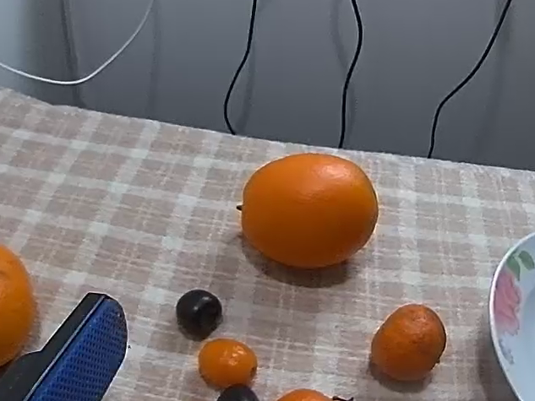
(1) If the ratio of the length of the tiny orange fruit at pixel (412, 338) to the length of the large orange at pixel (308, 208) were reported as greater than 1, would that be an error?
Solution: yes
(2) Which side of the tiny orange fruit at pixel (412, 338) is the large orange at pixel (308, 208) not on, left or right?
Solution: right
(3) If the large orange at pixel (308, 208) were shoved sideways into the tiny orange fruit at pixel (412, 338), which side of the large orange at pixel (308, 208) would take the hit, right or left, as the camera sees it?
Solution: right
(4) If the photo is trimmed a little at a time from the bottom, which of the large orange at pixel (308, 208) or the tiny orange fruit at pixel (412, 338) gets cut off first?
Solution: the tiny orange fruit
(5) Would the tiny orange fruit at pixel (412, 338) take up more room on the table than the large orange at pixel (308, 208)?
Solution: no
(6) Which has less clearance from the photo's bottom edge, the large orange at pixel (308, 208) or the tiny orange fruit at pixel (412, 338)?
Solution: the tiny orange fruit
